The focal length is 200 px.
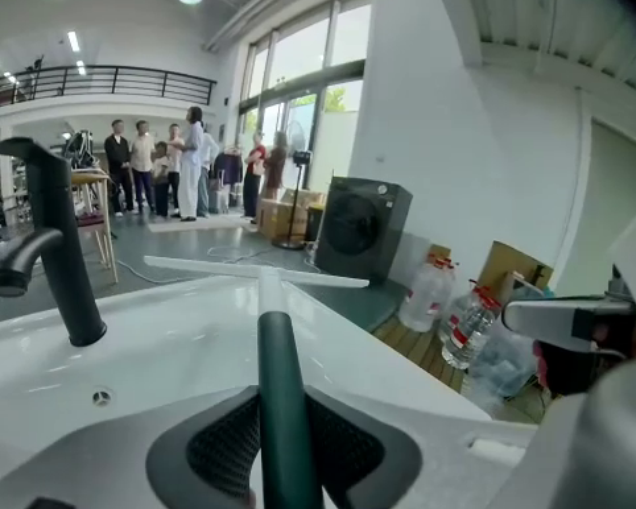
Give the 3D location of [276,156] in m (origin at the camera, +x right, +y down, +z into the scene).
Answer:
(-0.554, -1.430, 2.743)

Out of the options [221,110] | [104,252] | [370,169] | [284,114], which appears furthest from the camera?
[221,110]

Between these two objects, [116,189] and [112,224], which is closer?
[112,224]

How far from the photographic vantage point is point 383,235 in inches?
59.73

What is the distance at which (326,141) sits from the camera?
289.5 cm

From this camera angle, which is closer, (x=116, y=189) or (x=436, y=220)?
(x=436, y=220)

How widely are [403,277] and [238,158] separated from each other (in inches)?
144.28

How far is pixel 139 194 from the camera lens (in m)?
2.763

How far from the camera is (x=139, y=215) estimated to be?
257.3 centimetres

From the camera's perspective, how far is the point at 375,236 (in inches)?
61.04

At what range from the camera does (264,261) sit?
177.1 centimetres

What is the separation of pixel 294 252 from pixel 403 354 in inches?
58.78

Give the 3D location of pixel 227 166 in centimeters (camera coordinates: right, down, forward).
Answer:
(-172.2, -180.4, 361.7)

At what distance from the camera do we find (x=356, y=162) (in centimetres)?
228.9

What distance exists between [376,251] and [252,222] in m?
2.283

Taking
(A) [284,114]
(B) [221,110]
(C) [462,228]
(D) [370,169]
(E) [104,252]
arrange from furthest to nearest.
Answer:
1. (B) [221,110]
2. (A) [284,114]
3. (D) [370,169]
4. (C) [462,228]
5. (E) [104,252]

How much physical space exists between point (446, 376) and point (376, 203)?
1290 mm

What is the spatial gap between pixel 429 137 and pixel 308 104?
209.2cm

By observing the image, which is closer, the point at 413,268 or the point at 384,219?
the point at 384,219

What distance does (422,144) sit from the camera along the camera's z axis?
1.839 m

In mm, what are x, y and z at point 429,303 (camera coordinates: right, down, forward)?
(785, 321, 1314)

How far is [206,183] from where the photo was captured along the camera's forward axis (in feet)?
9.778

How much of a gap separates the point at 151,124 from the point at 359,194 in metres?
5.059
